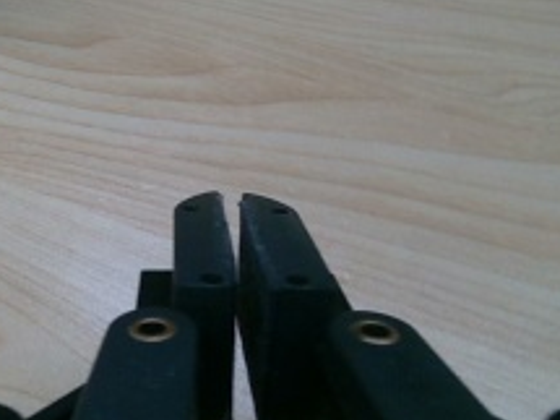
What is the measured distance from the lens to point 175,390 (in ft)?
0.194

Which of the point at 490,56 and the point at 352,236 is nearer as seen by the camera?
the point at 352,236

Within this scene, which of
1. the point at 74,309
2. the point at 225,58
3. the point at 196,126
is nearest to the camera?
the point at 74,309

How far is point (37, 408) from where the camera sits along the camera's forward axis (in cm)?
11.8

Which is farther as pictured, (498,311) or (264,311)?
(498,311)

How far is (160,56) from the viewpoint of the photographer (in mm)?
216

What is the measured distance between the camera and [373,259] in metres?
0.158

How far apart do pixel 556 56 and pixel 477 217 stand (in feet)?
0.300

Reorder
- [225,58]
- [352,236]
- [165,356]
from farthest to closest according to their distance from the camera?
[225,58], [352,236], [165,356]

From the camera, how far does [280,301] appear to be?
75 mm

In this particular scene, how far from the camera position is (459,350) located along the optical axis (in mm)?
141

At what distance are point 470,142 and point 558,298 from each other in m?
0.059

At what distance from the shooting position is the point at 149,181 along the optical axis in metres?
0.171

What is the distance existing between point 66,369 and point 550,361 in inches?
4.48

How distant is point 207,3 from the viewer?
24.4 centimetres

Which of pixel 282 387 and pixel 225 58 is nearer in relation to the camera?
pixel 282 387

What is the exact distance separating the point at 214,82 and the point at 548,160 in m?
0.111

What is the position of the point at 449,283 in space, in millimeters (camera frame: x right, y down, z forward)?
(43, 19, 154)

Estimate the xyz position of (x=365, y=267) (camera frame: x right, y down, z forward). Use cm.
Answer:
(2.2, 1.5, 15.6)

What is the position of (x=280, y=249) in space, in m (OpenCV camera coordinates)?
(0.000, 0.006, 0.086)

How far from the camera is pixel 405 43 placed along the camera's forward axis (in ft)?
0.748

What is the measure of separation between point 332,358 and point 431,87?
0.522ft

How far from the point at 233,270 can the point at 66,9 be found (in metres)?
0.204
